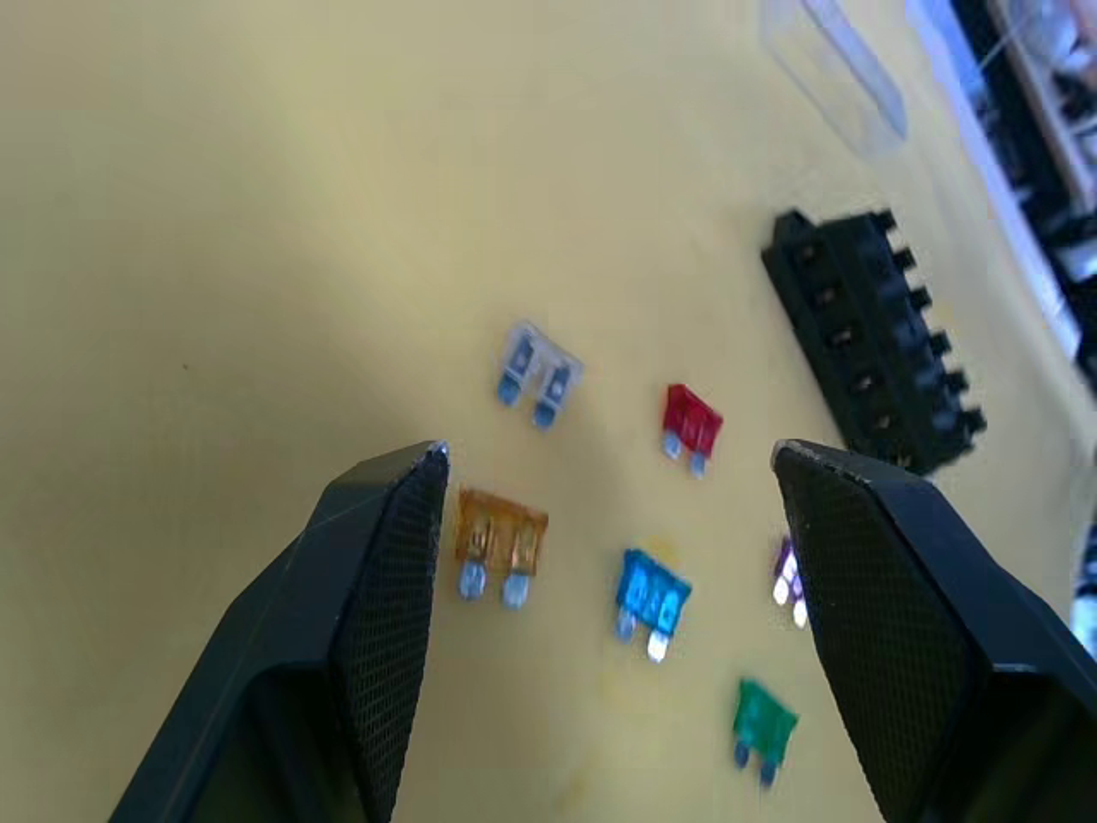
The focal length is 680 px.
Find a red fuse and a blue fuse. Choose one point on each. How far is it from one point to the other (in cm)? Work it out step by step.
Red fuse: at (691, 424), depth: about 17.3 cm
Blue fuse: at (653, 595), depth: about 14.7 cm
Offset across the image: about 3.9 cm
Depth offset = 17.3 - 14.7 = 2.6 cm
Total distance = sqrt(offset across the image^2 + depth offset^2) = sqrt(3.9^2 + 2.6^2) = 4.7 cm
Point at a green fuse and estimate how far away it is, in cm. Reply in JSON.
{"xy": [763, 727], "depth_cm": 15.8}
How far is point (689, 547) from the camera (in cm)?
16.4
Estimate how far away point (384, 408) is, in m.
0.121
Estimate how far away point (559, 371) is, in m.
0.150
